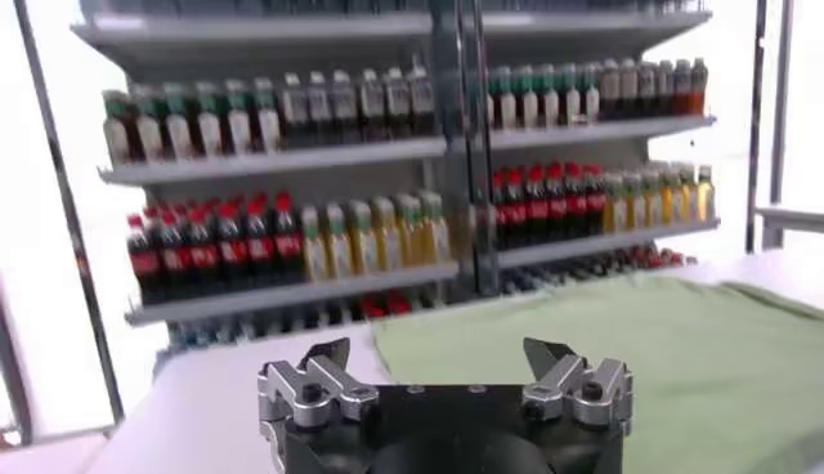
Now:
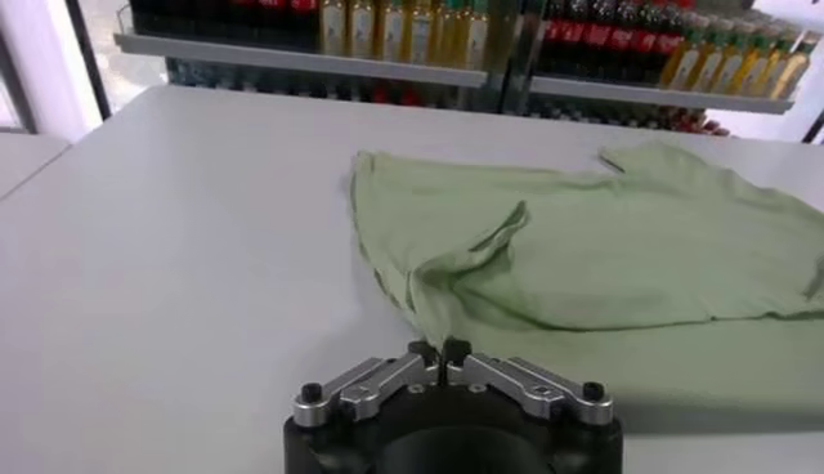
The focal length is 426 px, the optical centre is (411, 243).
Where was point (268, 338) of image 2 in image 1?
out of view
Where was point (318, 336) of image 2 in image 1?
out of view
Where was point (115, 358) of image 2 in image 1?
out of view
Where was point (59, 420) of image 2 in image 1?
out of view
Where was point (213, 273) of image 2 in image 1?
out of view
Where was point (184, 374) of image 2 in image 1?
out of view
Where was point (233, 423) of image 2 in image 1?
out of view
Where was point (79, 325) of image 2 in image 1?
out of view
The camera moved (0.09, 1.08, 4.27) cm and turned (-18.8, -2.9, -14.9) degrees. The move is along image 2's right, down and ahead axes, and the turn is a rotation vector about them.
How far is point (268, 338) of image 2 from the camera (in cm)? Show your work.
In image 1: out of view, so can't triangulate
Estimated depth ≈ 26.4 cm
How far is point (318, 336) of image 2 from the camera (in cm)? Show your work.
In image 1: out of view, so can't triangulate
Estimated depth ≈ 27.1 cm
